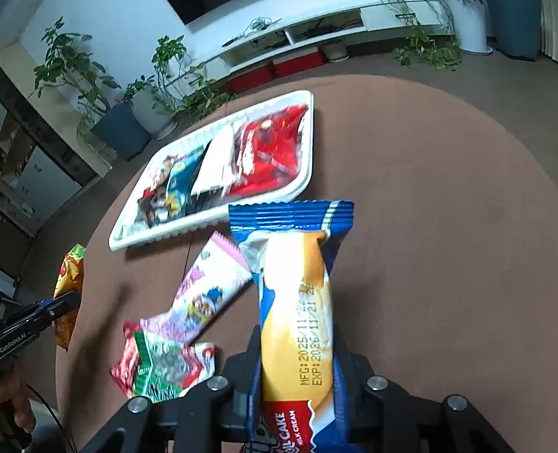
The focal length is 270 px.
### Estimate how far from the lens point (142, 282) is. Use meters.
0.275 meters from the camera.

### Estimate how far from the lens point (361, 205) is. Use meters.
0.207 meters from the camera.

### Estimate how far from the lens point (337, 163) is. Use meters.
0.249 meters from the camera.

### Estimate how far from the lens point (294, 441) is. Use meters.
0.068 meters from the camera.

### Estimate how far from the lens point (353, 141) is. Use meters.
0.261 meters from the camera.

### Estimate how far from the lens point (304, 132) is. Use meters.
0.249 meters from the camera.

